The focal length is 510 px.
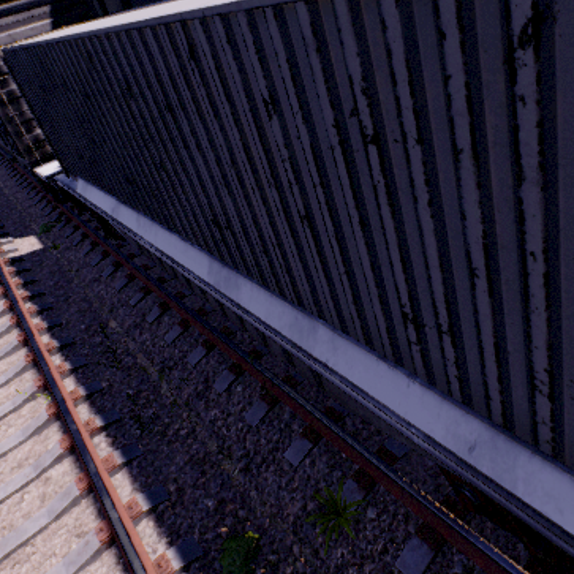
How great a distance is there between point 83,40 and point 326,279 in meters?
3.80

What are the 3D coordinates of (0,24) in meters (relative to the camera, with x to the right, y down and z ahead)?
(-6.16, -5.70, 10.79)

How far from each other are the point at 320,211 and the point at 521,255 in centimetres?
145

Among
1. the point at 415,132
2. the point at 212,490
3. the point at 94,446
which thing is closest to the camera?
the point at 415,132

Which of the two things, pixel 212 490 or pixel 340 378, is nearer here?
pixel 340 378

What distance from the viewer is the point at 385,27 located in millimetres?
1937

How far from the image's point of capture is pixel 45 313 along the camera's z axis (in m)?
9.36

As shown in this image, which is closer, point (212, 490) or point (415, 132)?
point (415, 132)

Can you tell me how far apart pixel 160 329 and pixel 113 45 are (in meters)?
4.45

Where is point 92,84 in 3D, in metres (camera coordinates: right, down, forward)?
(-2.21, -2.32, 5.71)

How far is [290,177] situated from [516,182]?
5.42ft

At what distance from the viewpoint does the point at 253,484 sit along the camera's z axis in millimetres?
5353

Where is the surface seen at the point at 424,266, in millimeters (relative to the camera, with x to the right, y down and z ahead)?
(743, -118, 2677)

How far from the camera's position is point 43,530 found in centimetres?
561

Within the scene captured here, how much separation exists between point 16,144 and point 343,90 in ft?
38.7

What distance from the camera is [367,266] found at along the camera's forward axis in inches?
121

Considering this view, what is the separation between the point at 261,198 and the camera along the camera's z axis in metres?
3.77

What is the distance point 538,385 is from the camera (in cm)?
243

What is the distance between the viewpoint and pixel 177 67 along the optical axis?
3.68 metres

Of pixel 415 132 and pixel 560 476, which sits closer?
pixel 415 132

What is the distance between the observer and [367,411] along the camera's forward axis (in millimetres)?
4192

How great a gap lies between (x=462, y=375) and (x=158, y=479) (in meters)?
3.90

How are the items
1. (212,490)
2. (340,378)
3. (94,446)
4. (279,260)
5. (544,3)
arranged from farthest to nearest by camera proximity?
(94,446), (212,490), (279,260), (340,378), (544,3)
